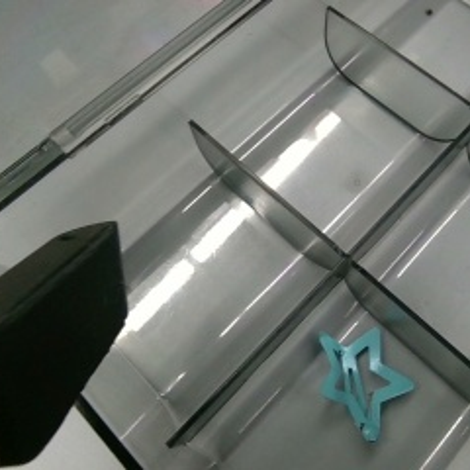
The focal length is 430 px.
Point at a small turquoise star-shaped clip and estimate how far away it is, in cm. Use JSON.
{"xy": [351, 396], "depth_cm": 11.4}
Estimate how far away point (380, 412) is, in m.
0.118
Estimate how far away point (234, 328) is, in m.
0.126
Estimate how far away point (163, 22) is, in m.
0.167
